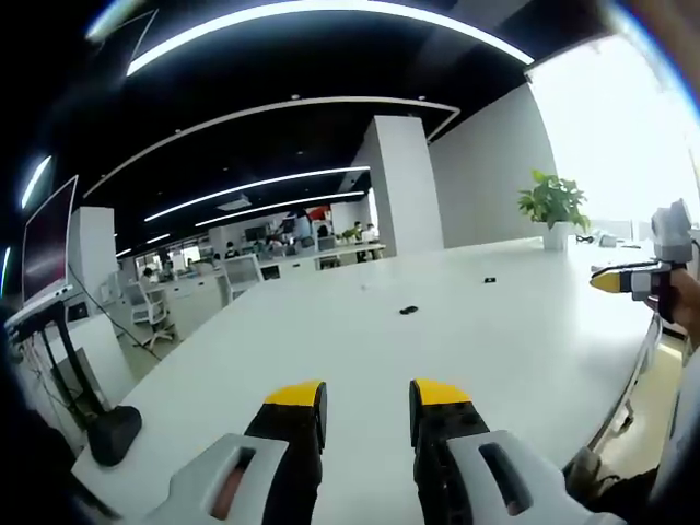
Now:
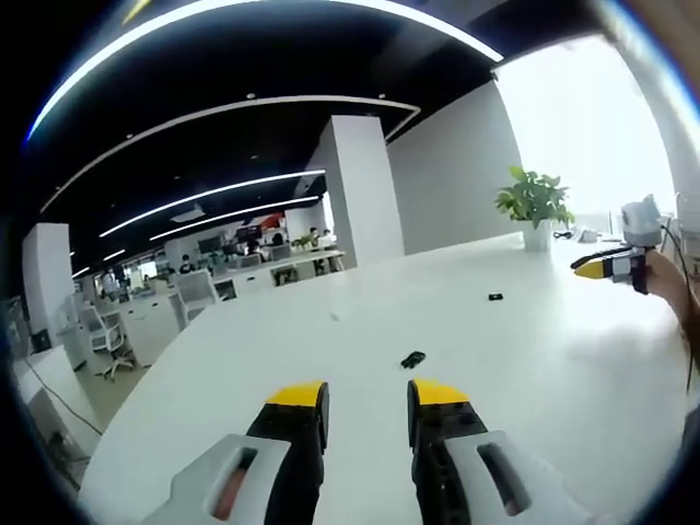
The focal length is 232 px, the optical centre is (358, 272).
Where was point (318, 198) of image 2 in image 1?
[364, 193]
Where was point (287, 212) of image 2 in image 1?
[332, 205]
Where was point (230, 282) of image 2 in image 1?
[275, 267]
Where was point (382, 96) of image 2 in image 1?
[422, 98]
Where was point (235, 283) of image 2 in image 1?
[281, 269]
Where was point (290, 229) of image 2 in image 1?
[335, 221]
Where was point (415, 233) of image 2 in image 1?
[455, 230]
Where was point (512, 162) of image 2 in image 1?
[543, 165]
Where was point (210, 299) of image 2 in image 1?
[256, 281]
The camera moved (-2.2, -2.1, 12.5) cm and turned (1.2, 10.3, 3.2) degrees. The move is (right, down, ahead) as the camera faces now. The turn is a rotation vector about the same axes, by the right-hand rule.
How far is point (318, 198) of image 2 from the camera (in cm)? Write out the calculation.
In image 1: (364, 193)
Lens distortion: small
With the camera's turn undone = (364, 193) rotated by (-1.2, -10.3, -3.2) degrees = (318, 198)
Parallax in x = 318 - 318 = 0 px, too small to triangulate
Depth by eye ~ 498.2 cm
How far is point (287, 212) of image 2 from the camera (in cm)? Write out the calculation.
In image 1: (332, 205)
Lens distortion: small
With the camera's turn undone = (332, 205) rotated by (-1.2, -10.3, -3.2) degrees = (285, 211)
Parallax in x = 285 - 287 = -2 px, too small to triangulate
Depth by eye ~ 497.1 cm
